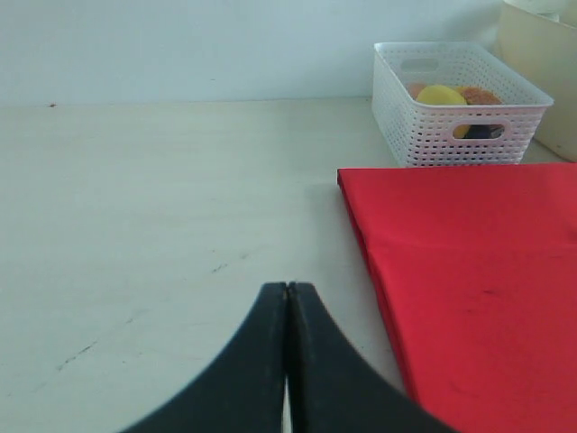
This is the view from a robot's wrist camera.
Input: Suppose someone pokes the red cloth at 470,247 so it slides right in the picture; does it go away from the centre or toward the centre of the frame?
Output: away from the centre
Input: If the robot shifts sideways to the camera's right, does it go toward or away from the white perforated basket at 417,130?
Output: toward
